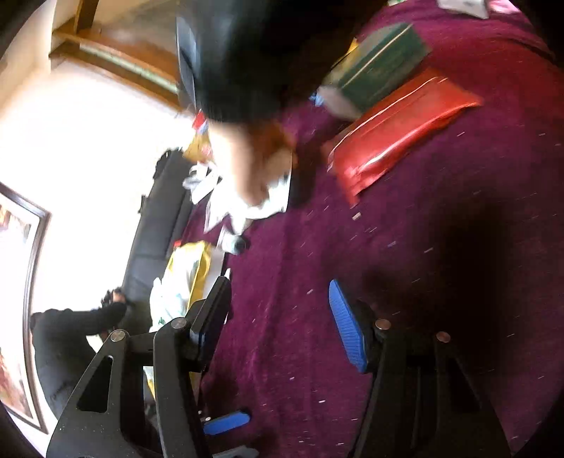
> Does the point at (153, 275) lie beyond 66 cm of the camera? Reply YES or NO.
YES.
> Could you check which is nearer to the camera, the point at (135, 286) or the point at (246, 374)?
point at (246, 374)
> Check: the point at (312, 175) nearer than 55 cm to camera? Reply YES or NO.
YES.
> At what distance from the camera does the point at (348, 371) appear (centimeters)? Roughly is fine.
12
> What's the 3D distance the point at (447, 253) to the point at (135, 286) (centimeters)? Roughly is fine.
136
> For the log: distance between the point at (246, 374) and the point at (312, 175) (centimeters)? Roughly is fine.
23
